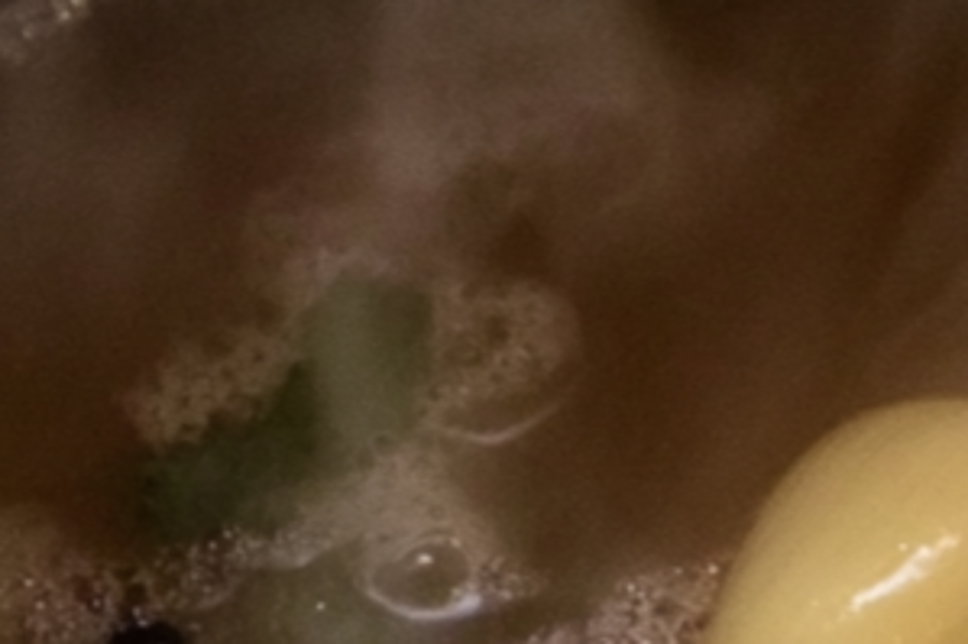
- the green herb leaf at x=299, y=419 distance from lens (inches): 16.6
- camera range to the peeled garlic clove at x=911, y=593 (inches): 15.5
